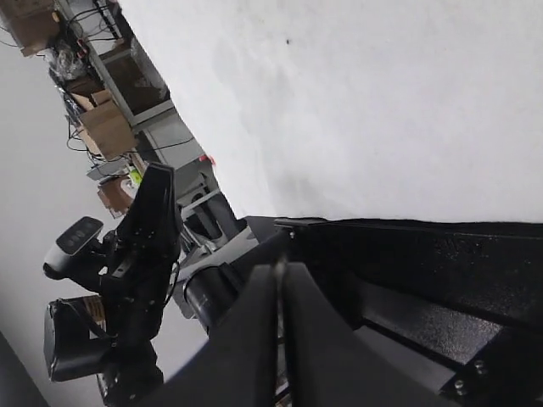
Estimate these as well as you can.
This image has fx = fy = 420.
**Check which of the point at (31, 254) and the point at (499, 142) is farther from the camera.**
From the camera's viewpoint, the farther of the point at (31, 254) and the point at (499, 142) is the point at (31, 254).

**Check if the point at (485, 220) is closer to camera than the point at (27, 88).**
Yes.

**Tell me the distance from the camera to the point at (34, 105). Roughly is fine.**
The camera is separated from the point at (34, 105) by 3.1 metres.

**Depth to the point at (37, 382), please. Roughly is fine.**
The point at (37, 382) sits 3.1 metres from the camera.

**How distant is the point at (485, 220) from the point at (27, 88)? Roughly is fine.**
The 3D distance between the point at (27, 88) and the point at (485, 220) comes to 3.5 metres.

